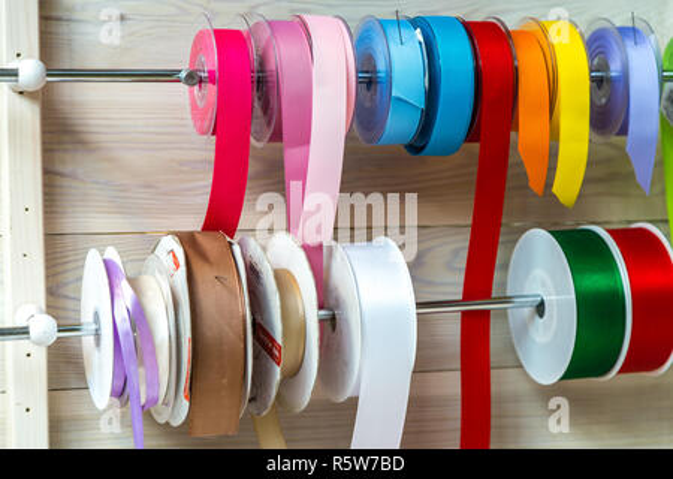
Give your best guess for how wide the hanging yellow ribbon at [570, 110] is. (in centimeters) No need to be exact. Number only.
2
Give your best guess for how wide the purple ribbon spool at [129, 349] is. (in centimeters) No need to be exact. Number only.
2
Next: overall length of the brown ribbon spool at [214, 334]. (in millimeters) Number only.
123
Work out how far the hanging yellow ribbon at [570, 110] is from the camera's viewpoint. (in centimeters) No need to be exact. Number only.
90
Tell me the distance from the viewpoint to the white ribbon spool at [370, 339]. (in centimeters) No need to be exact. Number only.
85
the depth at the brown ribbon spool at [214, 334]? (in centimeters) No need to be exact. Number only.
84
